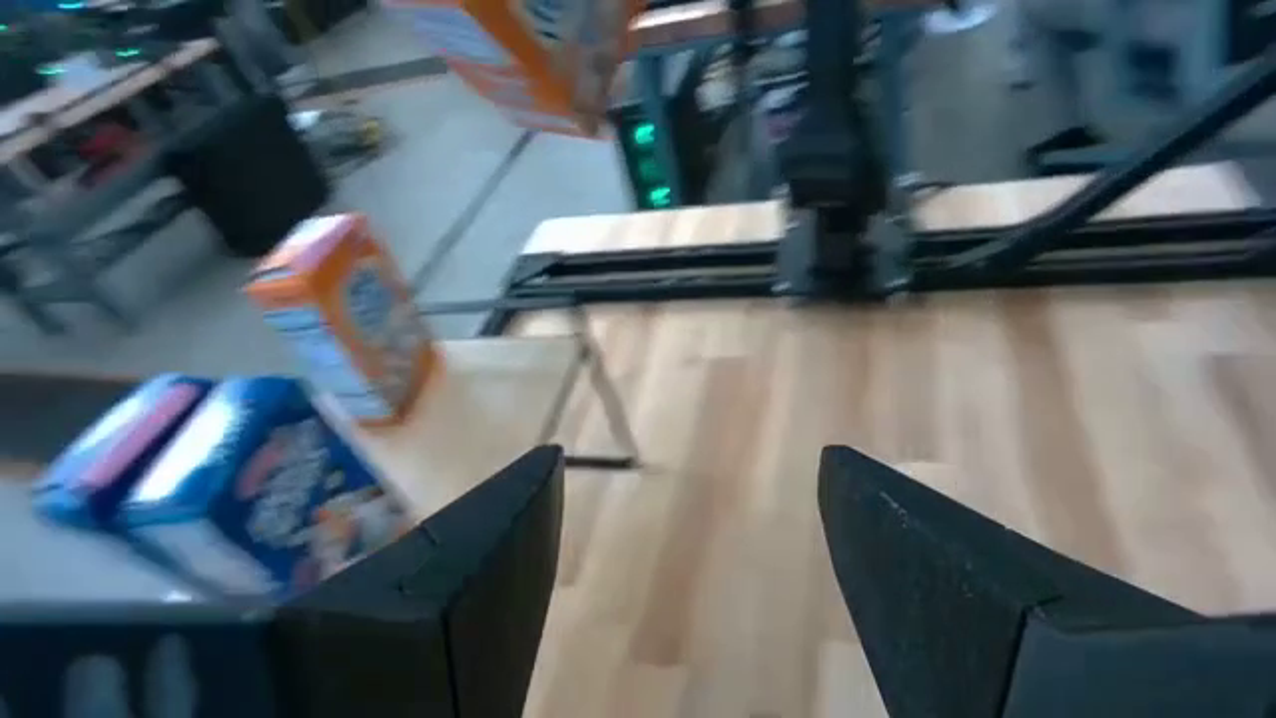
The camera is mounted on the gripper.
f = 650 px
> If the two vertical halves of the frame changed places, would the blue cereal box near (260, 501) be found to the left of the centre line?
No
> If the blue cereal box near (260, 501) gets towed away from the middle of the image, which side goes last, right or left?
Right
